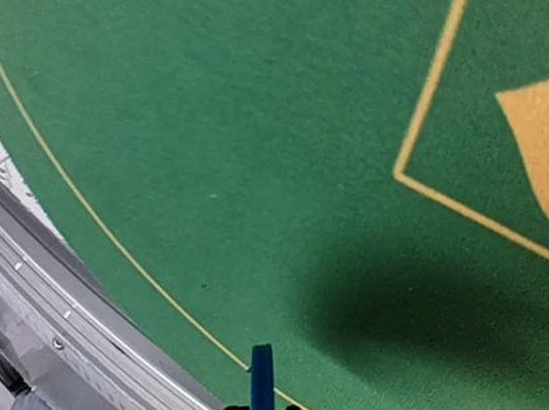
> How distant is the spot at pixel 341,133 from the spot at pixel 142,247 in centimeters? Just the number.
8.3
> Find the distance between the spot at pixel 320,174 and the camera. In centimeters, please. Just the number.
8.4
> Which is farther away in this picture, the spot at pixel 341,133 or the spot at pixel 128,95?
spot at pixel 128,95
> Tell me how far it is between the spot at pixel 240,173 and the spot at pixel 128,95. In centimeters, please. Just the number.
3.4
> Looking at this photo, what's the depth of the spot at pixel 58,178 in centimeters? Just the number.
14.5
